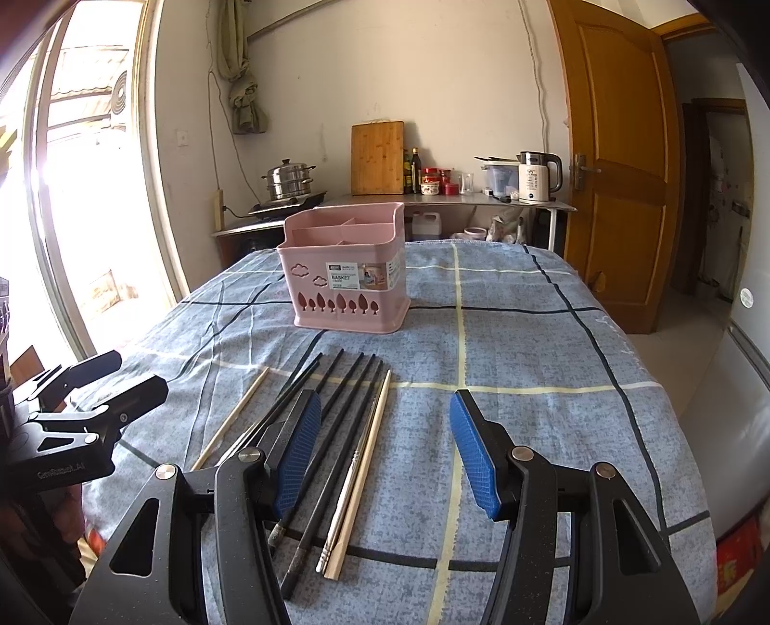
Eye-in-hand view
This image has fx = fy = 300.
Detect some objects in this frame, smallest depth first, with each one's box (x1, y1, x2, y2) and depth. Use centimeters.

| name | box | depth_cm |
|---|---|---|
| light wooden chopstick | [324, 370, 391, 580] | 13.1 |
| light wooden chopstick | [316, 380, 385, 575] | 17.4 |
| pink plastic basket | [277, 202, 410, 334] | 33.0 |
| electric kettle | [519, 151, 563, 204] | 105.9 |
| clear plastic container | [482, 162, 519, 198] | 127.5 |
| wooden cutting board | [351, 121, 404, 195] | 146.8 |
| dark glass bottle | [411, 148, 422, 194] | 148.4 |
| clear plastic container | [412, 212, 442, 241] | 155.7 |

